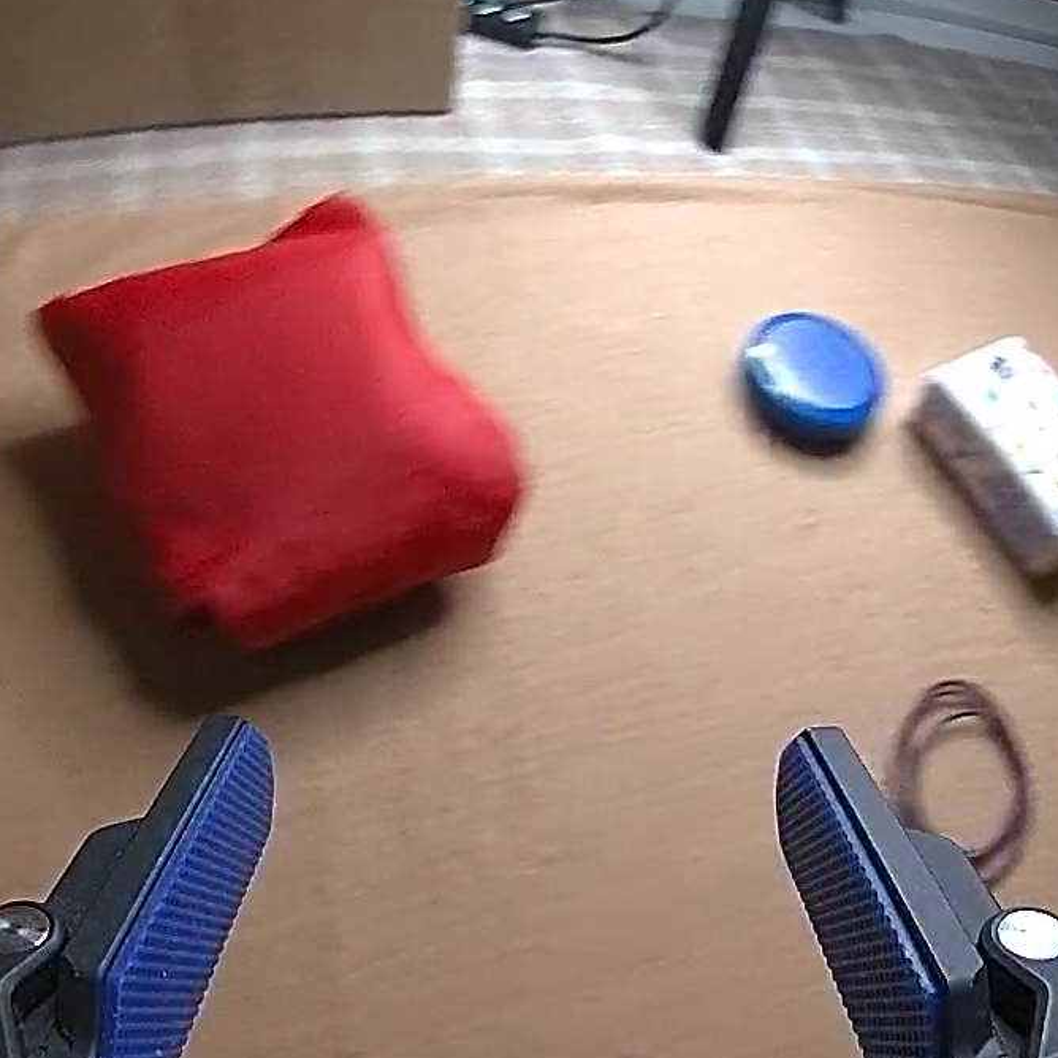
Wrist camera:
Query: Tell me the width of the red pouch in the real world. Round it. Don't use digits.
Result: nine centimetres
Query: Tell me the distance from the viewpoint to the red pouch. Round it. Don't use digits.
Result: twenty-two centimetres
